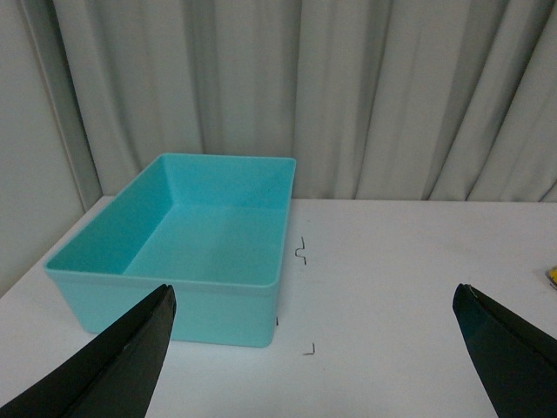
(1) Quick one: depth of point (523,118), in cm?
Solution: Somewhere near 55.7 cm.
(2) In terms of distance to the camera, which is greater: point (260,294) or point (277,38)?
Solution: Farther: point (277,38)
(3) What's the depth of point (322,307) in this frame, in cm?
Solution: The camera is 43.3 cm from point (322,307).
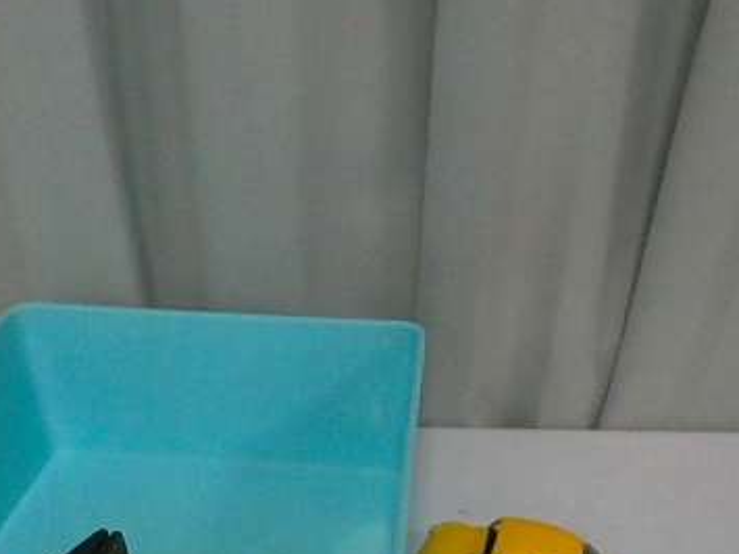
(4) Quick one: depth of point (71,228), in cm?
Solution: Somewhere near 47.5 cm.
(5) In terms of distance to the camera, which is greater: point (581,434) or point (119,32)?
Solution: Farther: point (581,434)
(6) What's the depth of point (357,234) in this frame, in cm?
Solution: The camera is 48.5 cm from point (357,234).
